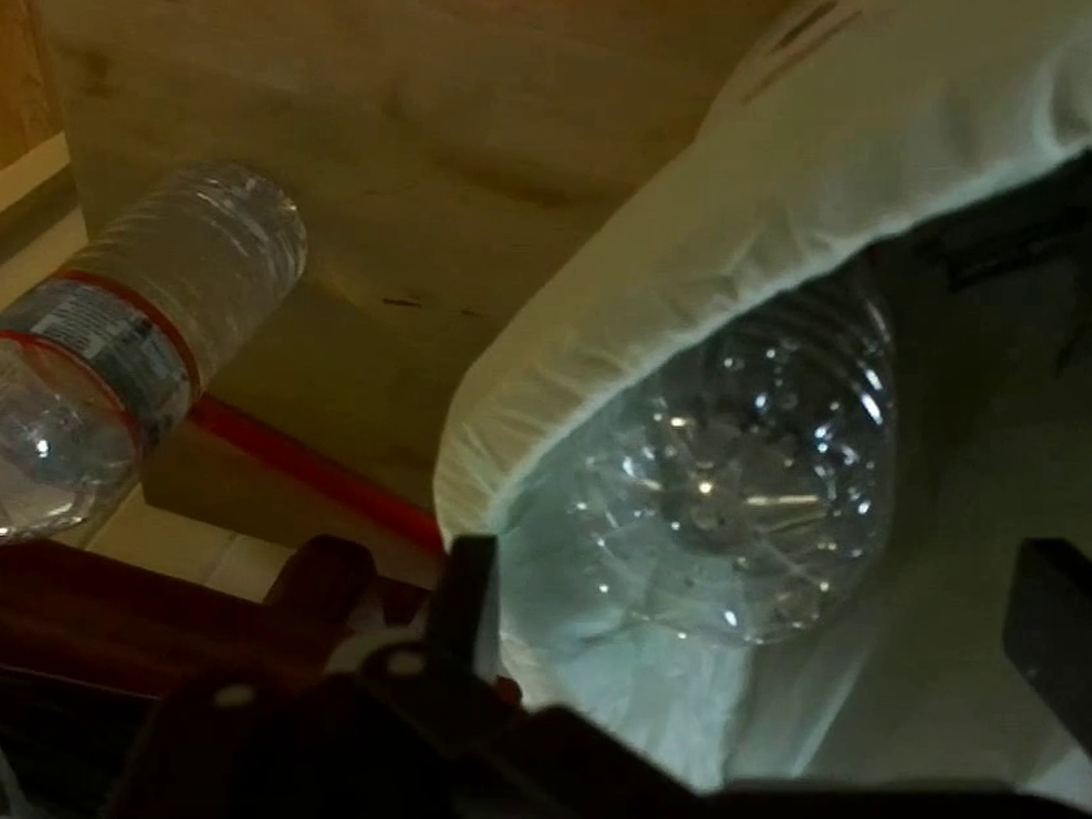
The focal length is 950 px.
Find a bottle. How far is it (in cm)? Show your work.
Location: (40, 414)
Edge pixels: (19, 298), (144, 456)
Span in pixels = √((144 - 19)² + (456 - 298)²) = 201 px
Real span ≈ 6.2 cm
Depth = focal length × real span / span in pixels = 950 × 6.2 / 201 = 29.3 cm
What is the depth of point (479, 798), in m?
0.094
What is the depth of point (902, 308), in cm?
28.3
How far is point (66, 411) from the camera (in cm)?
28.8
